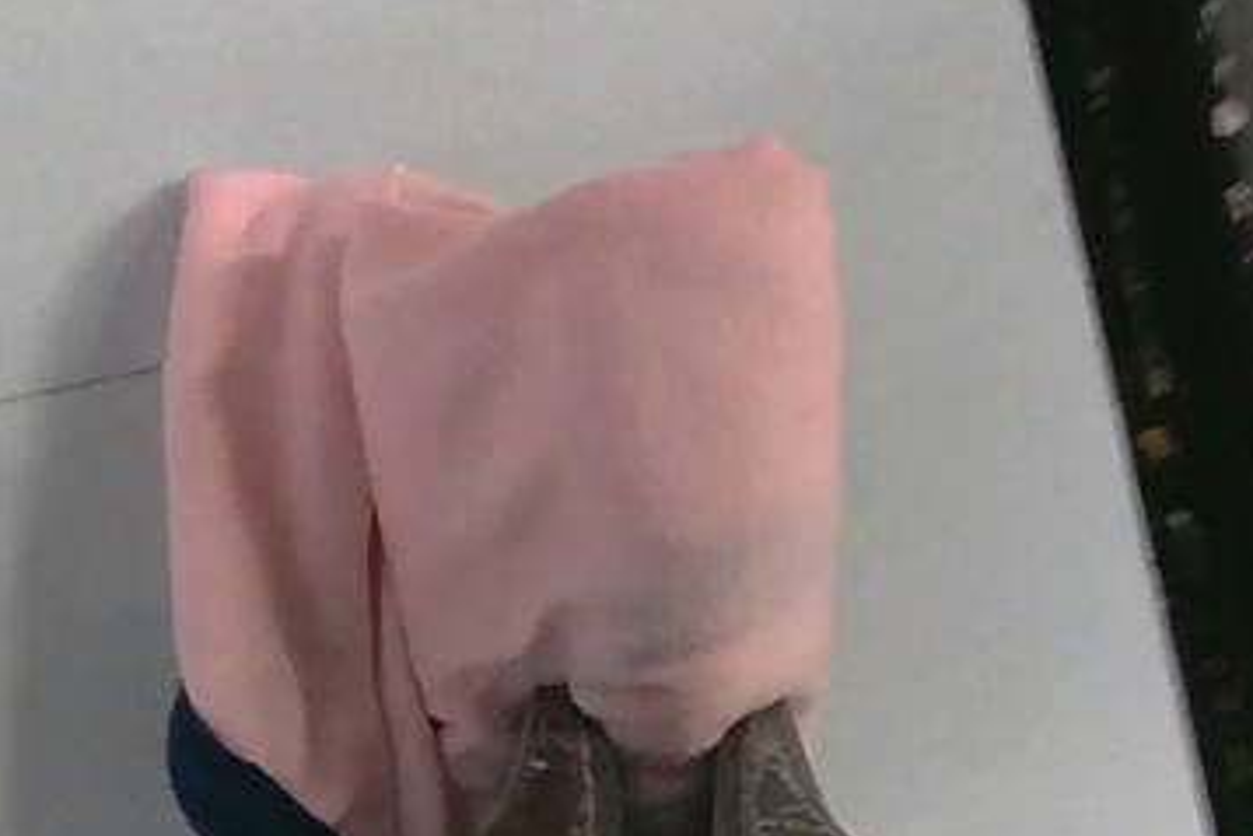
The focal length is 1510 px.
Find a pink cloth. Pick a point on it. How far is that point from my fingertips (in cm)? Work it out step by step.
Where the fingertips would meet: at (684, 737), depth ≈ 14.9 cm
Pink cloth: at (498, 404), depth ≈ 12.6 cm
Ahead = object depth - fingertip depth = 12.6 - 14.9 = -2.3 cm
Right of the fingertips ≈ -1.5 cm
Down from the fingertips ≈ -3.1 cm
Straight-line distance = sqrt(ahead^2 + right^2 + down^2) = sqrt((-2.3)^2 + (-1.5)^2 + (-3.1)^2) = 4.1 cm
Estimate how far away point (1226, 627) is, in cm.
24.9
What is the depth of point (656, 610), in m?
0.123
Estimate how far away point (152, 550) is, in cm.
13.6
